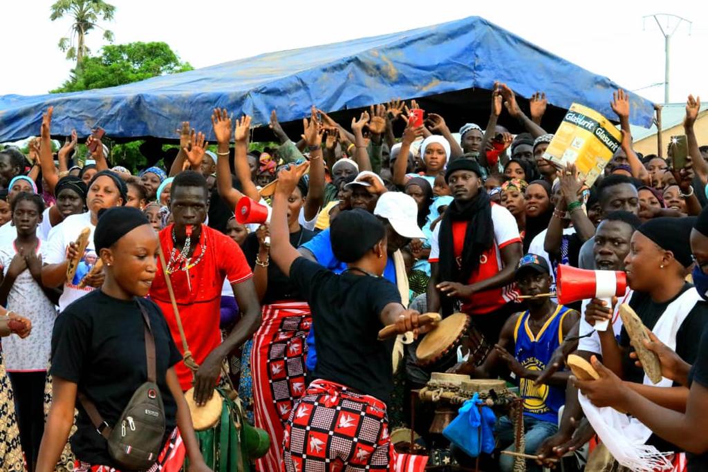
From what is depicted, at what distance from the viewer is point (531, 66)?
1173 cm

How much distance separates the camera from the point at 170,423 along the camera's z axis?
13.0 feet

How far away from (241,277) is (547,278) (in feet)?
6.95

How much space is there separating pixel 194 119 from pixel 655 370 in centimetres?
910

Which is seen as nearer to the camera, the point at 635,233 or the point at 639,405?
the point at 639,405

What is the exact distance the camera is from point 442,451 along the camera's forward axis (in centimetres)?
645

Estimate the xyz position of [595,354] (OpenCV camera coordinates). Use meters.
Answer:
(1.25, 0.62, 4.80)

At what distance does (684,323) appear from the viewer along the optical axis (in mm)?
3760

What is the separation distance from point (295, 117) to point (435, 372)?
17.9 feet

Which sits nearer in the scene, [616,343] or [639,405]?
[639,405]

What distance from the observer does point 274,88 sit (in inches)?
432

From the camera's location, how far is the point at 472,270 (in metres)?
6.63

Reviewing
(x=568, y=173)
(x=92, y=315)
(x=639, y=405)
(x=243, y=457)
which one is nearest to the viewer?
(x=639, y=405)

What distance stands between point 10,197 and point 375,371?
5335 millimetres

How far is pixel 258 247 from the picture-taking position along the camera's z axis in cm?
623

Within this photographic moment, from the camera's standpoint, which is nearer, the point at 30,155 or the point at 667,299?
the point at 667,299

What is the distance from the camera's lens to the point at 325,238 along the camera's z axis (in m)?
5.69

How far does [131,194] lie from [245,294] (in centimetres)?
244

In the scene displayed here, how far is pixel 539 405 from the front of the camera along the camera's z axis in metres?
6.01

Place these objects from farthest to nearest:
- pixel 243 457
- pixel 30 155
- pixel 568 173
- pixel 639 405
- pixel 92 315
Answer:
1. pixel 30 155
2. pixel 568 173
3. pixel 243 457
4. pixel 92 315
5. pixel 639 405

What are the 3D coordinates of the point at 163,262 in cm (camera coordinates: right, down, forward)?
(-100, 14, 487)

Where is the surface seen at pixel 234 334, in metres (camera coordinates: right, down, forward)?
(-0.70, 0.58, 5.46)

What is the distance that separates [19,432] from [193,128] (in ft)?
20.5
